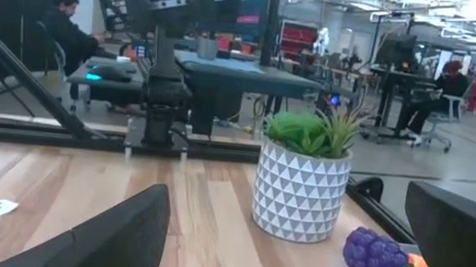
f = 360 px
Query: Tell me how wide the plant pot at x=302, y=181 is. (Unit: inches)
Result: 4.8 inches
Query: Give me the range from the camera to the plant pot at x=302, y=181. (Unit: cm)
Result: 46.5 centimetres
